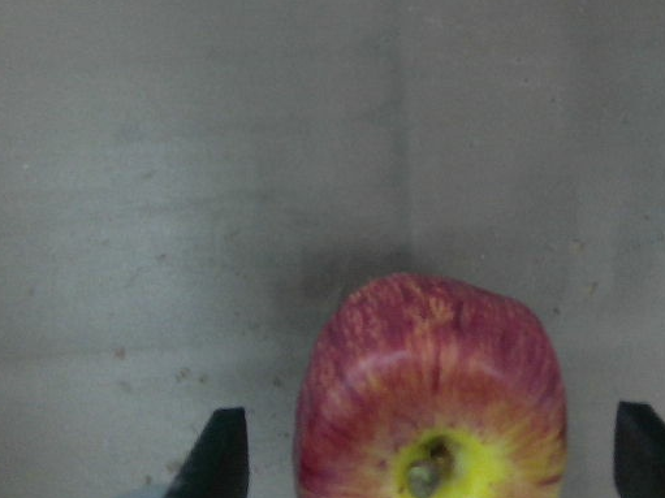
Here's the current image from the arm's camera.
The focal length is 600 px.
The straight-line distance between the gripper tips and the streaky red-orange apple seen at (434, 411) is 1.8 in.
